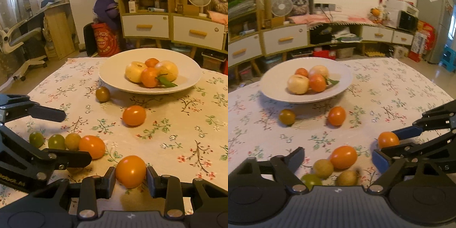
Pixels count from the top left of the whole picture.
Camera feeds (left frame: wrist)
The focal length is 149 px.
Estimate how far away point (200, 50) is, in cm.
91.2
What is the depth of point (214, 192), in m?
0.07
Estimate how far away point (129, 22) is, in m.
0.88
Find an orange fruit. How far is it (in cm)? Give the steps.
Location: (131, 171)
Edges: (121, 183), (142, 159)
Size in pixels = √((142 - 121)² + (183 - 159)²) = 32 px
True size ≈ 3.1 cm
Depth = focal length · true size / size in pixels = 149 · 3.1 / 32 = 14.4 cm
